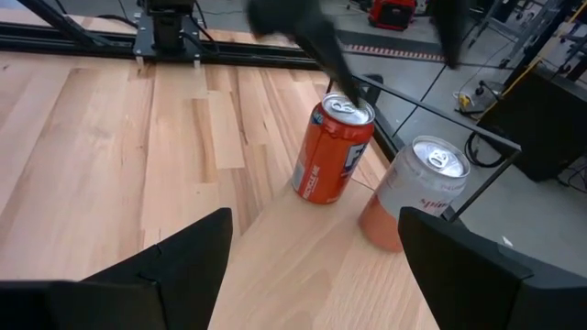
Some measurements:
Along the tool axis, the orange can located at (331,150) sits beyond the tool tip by 18.8 centimetres.
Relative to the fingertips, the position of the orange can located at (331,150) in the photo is higher.
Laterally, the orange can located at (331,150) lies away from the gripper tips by 2.9 centimetres right.
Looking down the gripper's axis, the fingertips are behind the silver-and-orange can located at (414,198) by 14.5 centimetres.
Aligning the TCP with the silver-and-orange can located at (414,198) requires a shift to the right.
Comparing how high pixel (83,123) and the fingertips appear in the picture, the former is higher.
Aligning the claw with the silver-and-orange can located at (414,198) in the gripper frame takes 10.0 centimetres right and 6.5 centimetres down.
